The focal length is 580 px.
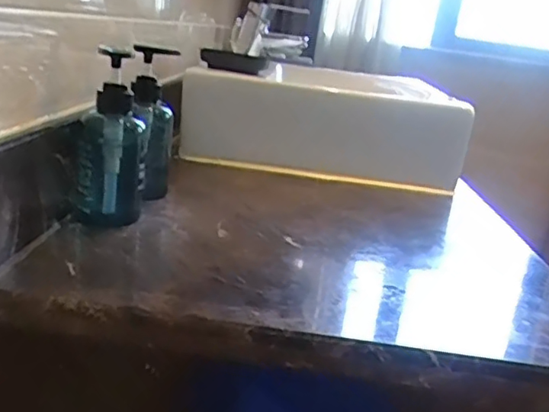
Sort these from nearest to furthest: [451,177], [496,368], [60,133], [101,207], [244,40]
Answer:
1. [496,368]
2. [60,133]
3. [101,207]
4. [451,177]
5. [244,40]

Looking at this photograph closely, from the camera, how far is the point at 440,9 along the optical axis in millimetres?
2078

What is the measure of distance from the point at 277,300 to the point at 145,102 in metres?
0.318

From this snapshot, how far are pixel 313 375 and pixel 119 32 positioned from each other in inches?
32.41

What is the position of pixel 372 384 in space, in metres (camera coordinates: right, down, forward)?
(0.073, 0.133, 0.432)

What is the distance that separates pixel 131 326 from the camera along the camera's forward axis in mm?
427

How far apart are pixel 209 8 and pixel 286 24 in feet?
0.786

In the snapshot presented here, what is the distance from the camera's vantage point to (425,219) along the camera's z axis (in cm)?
73.1

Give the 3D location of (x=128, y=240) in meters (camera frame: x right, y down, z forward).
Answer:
(-0.139, 0.033, 0.551)

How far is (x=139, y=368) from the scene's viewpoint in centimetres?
46.9

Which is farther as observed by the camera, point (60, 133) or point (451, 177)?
point (451, 177)

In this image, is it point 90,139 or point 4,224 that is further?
point 90,139

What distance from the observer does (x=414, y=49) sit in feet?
7.185

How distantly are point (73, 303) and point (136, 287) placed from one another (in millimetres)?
48

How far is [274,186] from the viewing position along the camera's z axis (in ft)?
2.614

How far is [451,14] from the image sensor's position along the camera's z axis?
2.125 meters

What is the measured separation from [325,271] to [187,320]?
0.161m

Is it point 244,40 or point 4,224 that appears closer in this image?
point 4,224

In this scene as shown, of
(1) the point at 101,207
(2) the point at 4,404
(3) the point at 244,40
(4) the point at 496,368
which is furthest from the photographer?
(3) the point at 244,40

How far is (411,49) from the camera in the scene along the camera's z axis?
2198mm

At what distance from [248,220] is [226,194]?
4.11 inches

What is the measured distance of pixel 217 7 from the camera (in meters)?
1.583

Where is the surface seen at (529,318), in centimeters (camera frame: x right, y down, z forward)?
(21.9, 9.6, 49.7)
